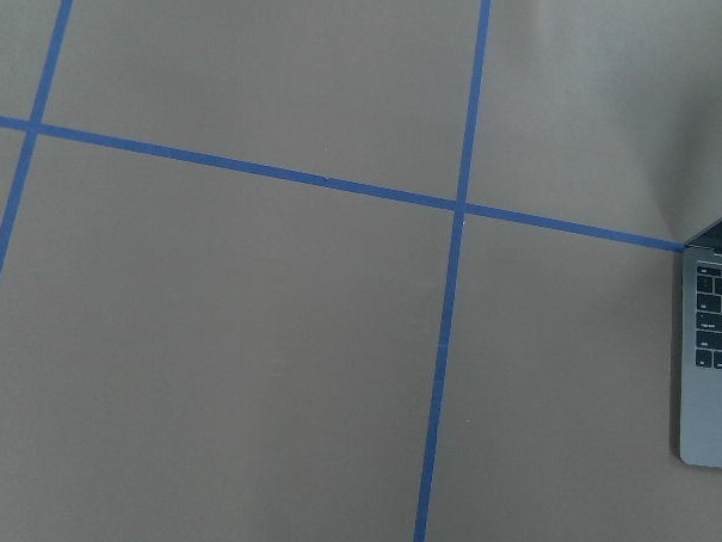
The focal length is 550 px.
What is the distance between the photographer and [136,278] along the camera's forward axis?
49.5cm

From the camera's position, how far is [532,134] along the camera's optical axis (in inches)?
22.24

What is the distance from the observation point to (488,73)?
56.9cm

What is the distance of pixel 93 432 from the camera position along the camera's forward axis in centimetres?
47.1

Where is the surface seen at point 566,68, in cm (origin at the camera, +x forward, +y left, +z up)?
(58.1, -21.4, 21.1)

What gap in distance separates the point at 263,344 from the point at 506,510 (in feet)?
0.884

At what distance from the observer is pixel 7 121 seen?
502 mm

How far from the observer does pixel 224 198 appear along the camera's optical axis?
51.6 centimetres

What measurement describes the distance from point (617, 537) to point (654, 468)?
0.074m

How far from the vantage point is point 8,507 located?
45.4 cm

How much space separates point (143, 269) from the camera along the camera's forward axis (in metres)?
0.497

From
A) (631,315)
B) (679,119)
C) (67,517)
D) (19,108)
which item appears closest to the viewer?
(67,517)

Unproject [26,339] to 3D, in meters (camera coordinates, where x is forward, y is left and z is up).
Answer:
(0.476, 0.289, -0.059)

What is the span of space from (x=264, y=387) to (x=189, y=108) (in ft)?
0.889

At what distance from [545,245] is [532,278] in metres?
0.037

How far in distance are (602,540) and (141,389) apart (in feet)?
1.450

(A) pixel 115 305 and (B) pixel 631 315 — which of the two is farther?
(B) pixel 631 315

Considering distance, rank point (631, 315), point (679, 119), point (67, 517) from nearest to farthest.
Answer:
point (67, 517)
point (631, 315)
point (679, 119)

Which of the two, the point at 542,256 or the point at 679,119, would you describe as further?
the point at 679,119

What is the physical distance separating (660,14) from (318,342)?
0.512 meters

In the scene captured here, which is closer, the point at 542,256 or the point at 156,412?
the point at 156,412

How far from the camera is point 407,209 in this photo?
537 mm

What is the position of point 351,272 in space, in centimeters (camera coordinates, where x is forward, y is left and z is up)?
(52.1, 0.9, -0.2)
